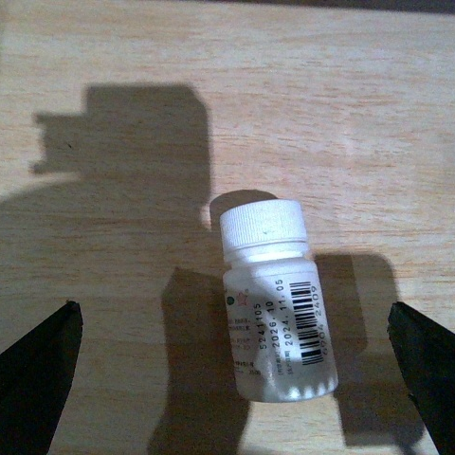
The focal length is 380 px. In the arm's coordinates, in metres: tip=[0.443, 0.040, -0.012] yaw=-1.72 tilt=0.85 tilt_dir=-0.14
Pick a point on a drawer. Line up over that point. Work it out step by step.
Drawer: at (87, 143)
Going straight down, the gripper lands at: (228, 320)
Error right in the image ~ -0.052 m
Error up in the image ~ 0.066 m
Image right, in the arm's axes = (cos(yaw), sin(yaw)) = (cos(-1.72), sin(-1.72)) = (-0.149, -0.989)
Image up, in the arm's axes = (-sin(yaw), cos(yaw)) = (0.989, -0.149)
Move = error right * image right + error up * image up = -0.052 * (-0.149, -0.989) + 0.066 * (0.989, -0.149) = (0.073, 0.042) m
Goal = tip + move = (0.443, 0.040) + (0.073, 0.042) = (0.516, 0.082) m
Length of the move = sqrt(0.073**2 + 0.042**2) = 0.084 m
Already lined up (within 0.02 m)? 0.084 >= 0.02, so no
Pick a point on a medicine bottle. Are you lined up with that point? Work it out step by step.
Medicine bottle: at (278, 323)
Going straight down, the gripper lands at: (228, 320)
Error right in the image ~ 0.013 m
Error up in the image ~ -0.001 m
Image right, in the arm's axes = (cos(yaw), sin(yaw)) = (cos(-1.72), sin(-1.72)) = (-0.149, -0.989)
Image up, in the arm's axes = (-sin(yaw), cos(yaw)) = (0.989, -0.149)
Move = error right * image right + error up * image up = 0.013 * (-0.149, -0.989) + (-0.001) * (0.989, -0.149) = (-0.003, -0.013) m
Goal = tip + move = (0.443, 0.040) + (-0.003, -0.013) = (0.440, 0.027) m
Length of the move = sqrt((-0.003)**2 + (-0.013)**2) = 0.013 m
Lined up (within 0.02 m)? 0.013 < 0.02, so yes
